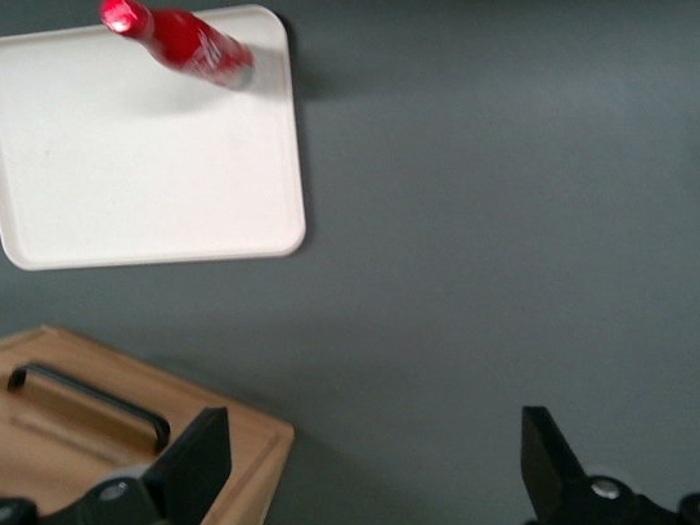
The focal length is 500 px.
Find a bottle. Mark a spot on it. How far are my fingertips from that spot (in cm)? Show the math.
Where the fingertips would meet: pixel (369, 417), depth ≈ 15.5 cm
Bottle: pixel (176, 36), depth ≈ 40.9 cm
Forward = object depth − fingertip depth = 40.9 − 15.5 = 25.4 cm
Right of the fingertips ≈ -17.7 cm
Down from the fingertips ≈ -22.8 cm
Distance = √(forward² + right² + down²) = √(25.4² + (-17.7)² + (-22.8)²) = 38.4 cm
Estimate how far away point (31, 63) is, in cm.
56.3
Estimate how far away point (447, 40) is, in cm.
51.2
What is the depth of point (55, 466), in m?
0.385
